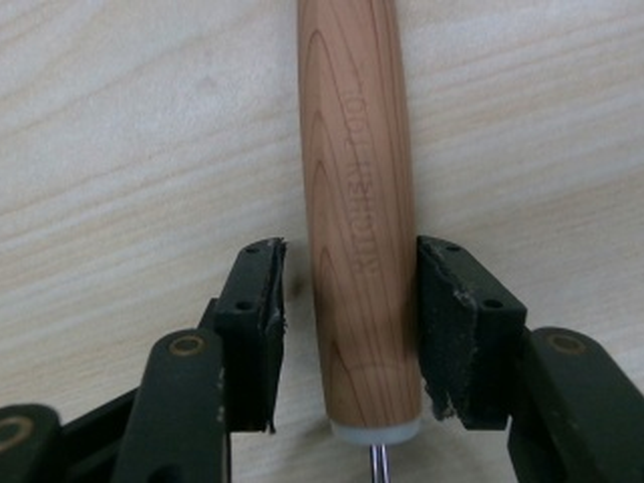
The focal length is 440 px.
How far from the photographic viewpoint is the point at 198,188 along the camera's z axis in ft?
0.39

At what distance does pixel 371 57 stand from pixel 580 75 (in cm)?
6.3

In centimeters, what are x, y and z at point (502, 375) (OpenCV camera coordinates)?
(3.0, 2.2, 7.3)

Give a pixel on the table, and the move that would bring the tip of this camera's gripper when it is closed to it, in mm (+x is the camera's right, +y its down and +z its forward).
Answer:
(39, 151), offset (-87, -32, 7)

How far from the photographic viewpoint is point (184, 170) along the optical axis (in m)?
0.12

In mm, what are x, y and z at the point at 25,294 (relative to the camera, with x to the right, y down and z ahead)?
(-87, 16, 125)

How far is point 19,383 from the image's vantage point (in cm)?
12.9

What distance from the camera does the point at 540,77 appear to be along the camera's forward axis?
114 millimetres

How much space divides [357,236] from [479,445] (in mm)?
83

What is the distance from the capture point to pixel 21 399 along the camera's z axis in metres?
0.13

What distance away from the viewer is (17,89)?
0.12 meters

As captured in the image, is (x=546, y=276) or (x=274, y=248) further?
(x=546, y=276)

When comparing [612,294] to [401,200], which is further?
[612,294]

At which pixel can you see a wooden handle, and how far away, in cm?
(361, 212), 8.8 cm

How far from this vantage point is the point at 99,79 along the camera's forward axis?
116mm

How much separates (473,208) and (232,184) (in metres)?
0.07

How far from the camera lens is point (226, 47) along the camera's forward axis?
11.4 centimetres

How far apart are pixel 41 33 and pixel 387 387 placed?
0.13m
